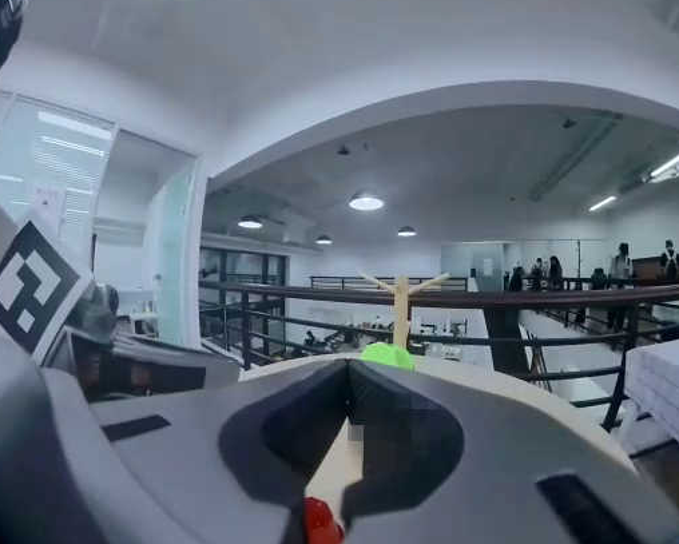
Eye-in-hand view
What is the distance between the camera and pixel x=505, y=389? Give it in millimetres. 427 mm.
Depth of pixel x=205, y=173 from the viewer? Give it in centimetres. 183.9 cm.
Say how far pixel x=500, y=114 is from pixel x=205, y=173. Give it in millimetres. 4043 mm.
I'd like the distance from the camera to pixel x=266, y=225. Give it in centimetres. 469.3 cm.
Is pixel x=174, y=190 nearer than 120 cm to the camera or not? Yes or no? No.
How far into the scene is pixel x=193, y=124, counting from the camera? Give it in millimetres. 1646 mm.
